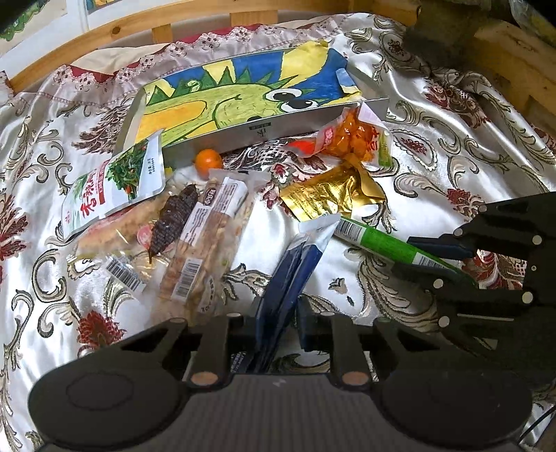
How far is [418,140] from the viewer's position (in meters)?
0.294

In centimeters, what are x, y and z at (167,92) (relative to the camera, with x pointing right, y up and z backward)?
(-20.7, 27.4, -38.2)

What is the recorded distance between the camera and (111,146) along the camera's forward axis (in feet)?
1.041

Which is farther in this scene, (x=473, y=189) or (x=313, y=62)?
(x=313, y=62)

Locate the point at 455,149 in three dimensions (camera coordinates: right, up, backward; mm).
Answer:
(251, 132, -289)

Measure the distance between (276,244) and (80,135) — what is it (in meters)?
0.443

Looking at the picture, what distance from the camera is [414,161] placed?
26.9 cm

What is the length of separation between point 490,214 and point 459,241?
0.032 metres

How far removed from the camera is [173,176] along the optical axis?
269 millimetres

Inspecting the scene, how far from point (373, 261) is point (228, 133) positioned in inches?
7.73

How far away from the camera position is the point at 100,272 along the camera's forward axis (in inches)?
6.75

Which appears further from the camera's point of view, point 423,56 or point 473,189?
point 423,56

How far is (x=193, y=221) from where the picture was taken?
195 millimetres

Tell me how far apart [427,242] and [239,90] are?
358 millimetres

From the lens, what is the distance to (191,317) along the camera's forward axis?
157 mm

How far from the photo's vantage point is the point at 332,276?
198 millimetres

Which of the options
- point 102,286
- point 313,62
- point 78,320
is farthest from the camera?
point 313,62

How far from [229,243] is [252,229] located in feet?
0.102

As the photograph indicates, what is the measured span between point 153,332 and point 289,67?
0.479 m

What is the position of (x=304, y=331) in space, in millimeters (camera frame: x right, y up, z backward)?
(9, -35, -95)

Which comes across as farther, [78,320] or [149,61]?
[149,61]

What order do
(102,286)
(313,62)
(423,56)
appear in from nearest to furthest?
(102,286) → (423,56) → (313,62)

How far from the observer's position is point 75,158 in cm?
30.4
